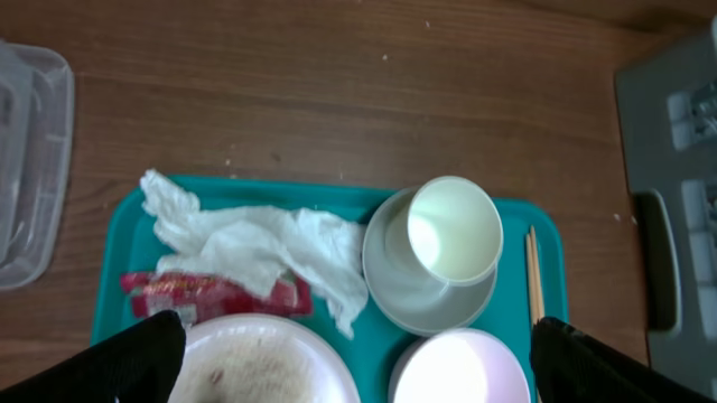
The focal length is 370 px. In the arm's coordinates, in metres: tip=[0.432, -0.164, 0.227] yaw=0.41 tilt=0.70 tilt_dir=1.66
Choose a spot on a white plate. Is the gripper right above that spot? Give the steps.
White plate: at (244, 346)
Where the gripper would land: (291, 295)
Offset right in the picture ~ -0.034 m
Offset up in the picture ~ -0.041 m
Picture right, in the arm's axes = (cos(yaw), sin(yaw)) = (cos(0.41), sin(0.41)) = (0.917, 0.399)
Picture up, in the arm's axes = (-sin(yaw), cos(yaw)) = (-0.399, 0.917)
Move = offset right * picture right + offset up * picture up = -0.034 * (0.917, 0.399) + (-0.041) * (-0.399, 0.917) = (-0.015, -0.051) m
Goal = tip + move = (0.432, -0.164) + (-0.015, -0.051) = (0.417, -0.215) m
Distance to move = sqrt((-0.015)**2 + (-0.051)**2) = 0.053 m
Lined up (within 0.02 m)? 0.053 >= 0.02, so no
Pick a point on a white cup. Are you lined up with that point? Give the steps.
White cup: at (444, 233)
Where the gripper would land: (291, 295)
Offset right in the picture ~ 0.101 m
Offset up in the picture ~ 0.046 m
Picture right, in the arm's axes = (cos(yaw), sin(yaw)) = (cos(0.41), sin(0.41)) = (0.917, 0.399)
Picture up, in the arm's axes = (-sin(yaw), cos(yaw)) = (-0.399, 0.917)
Move = offset right * picture right + offset up * picture up = 0.101 * (0.917, 0.399) + 0.046 * (-0.399, 0.917) = (0.074, 0.082) m
Goal = tip + move = (0.432, -0.164) + (0.074, 0.082) = (0.506, -0.082) m
Distance to move = sqrt(0.074**2 + 0.082**2) = 0.110 m
Lined up (within 0.02 m)? 0.110 >= 0.02, so no
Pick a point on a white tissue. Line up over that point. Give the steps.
White tissue: at (242, 242)
Where the gripper would land: (291, 295)
Offset right in the picture ~ -0.039 m
Offset up in the picture ~ 0.040 m
Picture right, in the arm's axes = (cos(yaw), sin(yaw)) = (cos(0.41), sin(0.41)) = (0.917, 0.399)
Picture up, in the arm's axes = (-sin(yaw), cos(yaw)) = (-0.399, 0.917)
Move = offset right * picture right + offset up * picture up = -0.039 * (0.917, 0.399) + 0.040 * (-0.399, 0.917) = (-0.052, 0.021) m
Goal = tip + move = (0.432, -0.164) + (-0.052, 0.021) = (0.380, -0.143) m
Distance to move = sqrt((-0.052)**2 + 0.021**2) = 0.056 m
Lined up before moving (within 0.02 m)? 0.056 >= 0.02, so no
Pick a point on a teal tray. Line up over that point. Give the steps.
Teal tray: at (370, 353)
Where the gripper would land: (291, 295)
Offset right in the picture ~ 0.072 m
Offset up in the picture ~ -0.051 m
Picture right, in the arm's axes = (cos(yaw), sin(yaw)) = (cos(0.41), sin(0.41)) = (0.917, 0.399)
Picture up, in the arm's axes = (-sin(yaw), cos(yaw)) = (-0.399, 0.917)
Move = offset right * picture right + offset up * picture up = 0.072 * (0.917, 0.399) + (-0.051) * (-0.399, 0.917) = (0.086, -0.018) m
Goal = tip + move = (0.432, -0.164) + (0.086, -0.018) = (0.518, -0.182) m
Distance to move = sqrt(0.086**2 + (-0.018)**2) = 0.088 m
Lined up before moving (within 0.02 m)? 0.088 >= 0.02, so no
